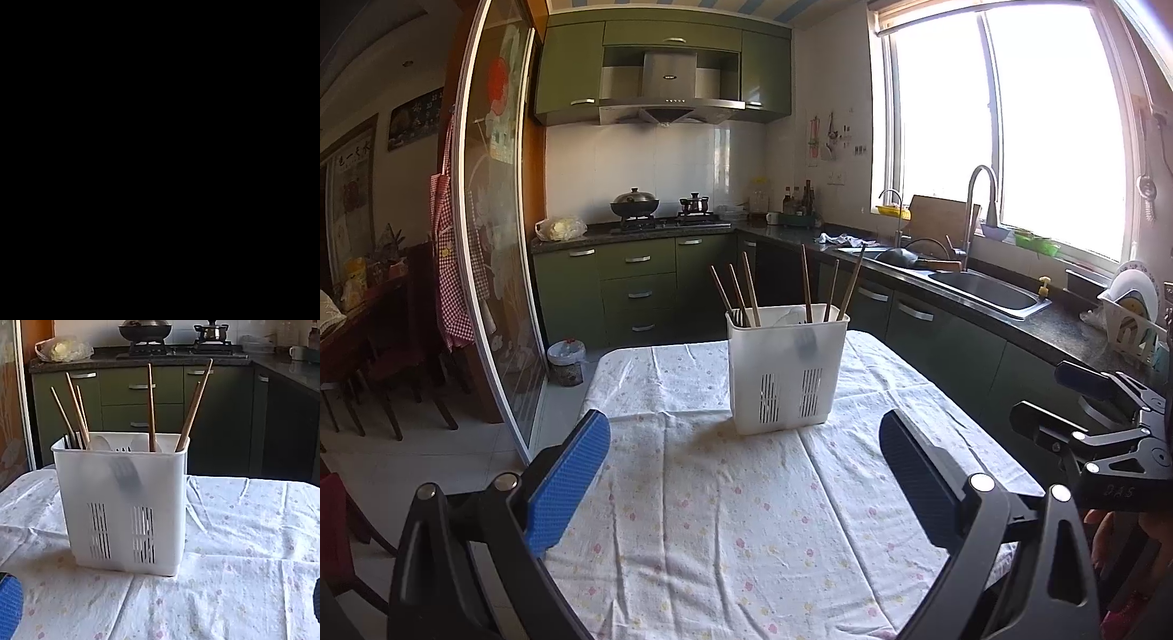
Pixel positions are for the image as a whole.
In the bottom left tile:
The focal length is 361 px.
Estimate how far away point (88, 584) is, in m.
0.407
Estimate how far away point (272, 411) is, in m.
1.663
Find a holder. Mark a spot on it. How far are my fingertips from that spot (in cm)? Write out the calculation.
Where the fingertips would meet: at (167, 578), depth: about 12.9 cm
Holder: at (124, 499), depth: about 38.2 cm
Ahead = object depth - fingertip depth = 38.2 - 12.9 = 25.3 cm
Right of the fingertips: about -4.4 cm
Down from the fingertips: about -1.5 cm
Straight-line distance = sqrt(ahead^2 + right^2 + down^2) = sqrt(25.3^2 + (-4.4)^2 + (-1.5)^2) = 25.7 cm
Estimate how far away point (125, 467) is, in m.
0.365
